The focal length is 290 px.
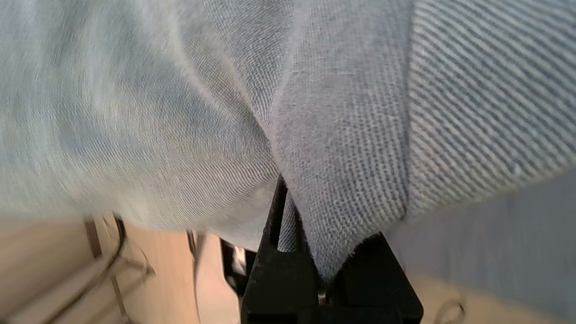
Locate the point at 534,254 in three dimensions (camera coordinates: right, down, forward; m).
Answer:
(0.163, 0.061, 0.191)

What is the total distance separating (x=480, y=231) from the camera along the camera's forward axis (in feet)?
0.649

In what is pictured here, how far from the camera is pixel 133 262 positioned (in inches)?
57.21

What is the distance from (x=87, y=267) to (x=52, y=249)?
0.254 m

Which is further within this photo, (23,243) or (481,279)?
(23,243)

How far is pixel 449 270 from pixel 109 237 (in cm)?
162.8

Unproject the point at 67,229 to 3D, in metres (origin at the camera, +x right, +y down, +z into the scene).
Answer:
(-0.996, 0.301, 1.302)

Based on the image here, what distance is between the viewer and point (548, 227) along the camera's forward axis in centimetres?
18.0

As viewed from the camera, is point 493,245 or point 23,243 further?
point 23,243

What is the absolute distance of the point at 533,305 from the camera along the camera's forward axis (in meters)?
0.213

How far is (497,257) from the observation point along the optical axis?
0.202 metres

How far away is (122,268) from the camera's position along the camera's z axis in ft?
4.944

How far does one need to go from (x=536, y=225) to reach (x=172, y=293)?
1.559 m

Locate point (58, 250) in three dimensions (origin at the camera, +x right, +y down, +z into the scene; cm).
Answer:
(-102.2, 38.8, 128.1)

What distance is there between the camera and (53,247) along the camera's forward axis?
125.7 cm

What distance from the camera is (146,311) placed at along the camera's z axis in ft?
5.136

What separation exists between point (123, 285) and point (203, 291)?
0.957 metres

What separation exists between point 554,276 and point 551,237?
0.110 feet

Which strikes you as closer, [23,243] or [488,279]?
[488,279]

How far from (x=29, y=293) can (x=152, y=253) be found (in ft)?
1.580

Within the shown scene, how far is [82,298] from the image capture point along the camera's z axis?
1.371 meters
